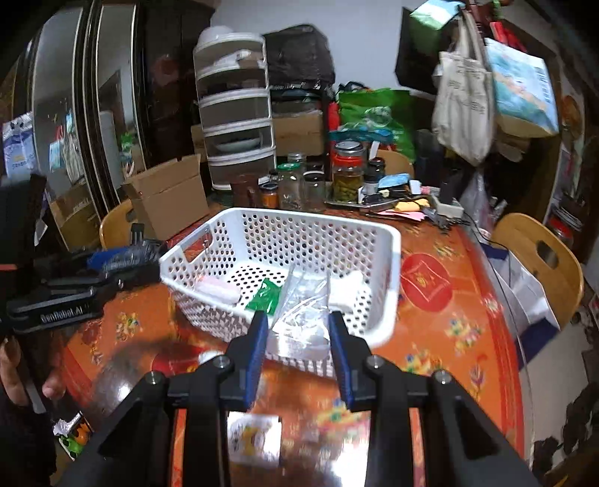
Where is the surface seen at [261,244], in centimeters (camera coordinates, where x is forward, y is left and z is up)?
(42.7, 6.7, 2.5)

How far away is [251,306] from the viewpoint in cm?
35.6

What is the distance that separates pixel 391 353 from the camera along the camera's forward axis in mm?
281

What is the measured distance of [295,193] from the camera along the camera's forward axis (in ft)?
1.943

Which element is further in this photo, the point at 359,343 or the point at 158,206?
the point at 158,206

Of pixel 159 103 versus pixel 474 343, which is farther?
pixel 159 103

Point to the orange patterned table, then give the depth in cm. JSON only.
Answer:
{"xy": [449, 330], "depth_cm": 29.3}

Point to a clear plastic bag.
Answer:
(303, 318)

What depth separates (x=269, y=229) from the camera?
40.5cm

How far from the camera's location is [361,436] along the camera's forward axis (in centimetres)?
19.5

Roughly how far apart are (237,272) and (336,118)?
3.270 ft

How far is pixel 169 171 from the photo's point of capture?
20.59 inches

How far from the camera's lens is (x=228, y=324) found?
24.4 centimetres

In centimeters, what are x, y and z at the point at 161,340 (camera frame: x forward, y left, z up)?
(31.8, 22.6, -13.9)

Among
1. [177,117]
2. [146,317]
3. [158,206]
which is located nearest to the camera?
[146,317]

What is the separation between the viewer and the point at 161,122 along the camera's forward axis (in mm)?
868

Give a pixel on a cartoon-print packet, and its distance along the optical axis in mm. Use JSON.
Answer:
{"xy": [255, 438], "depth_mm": 194}

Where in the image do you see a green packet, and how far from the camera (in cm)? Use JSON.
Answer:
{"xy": [266, 296], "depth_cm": 36.5}

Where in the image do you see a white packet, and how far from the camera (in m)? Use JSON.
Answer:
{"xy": [348, 289], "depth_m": 0.344}

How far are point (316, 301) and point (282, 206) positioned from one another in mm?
505

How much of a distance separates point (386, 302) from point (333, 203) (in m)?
0.496

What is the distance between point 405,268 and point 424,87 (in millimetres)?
816
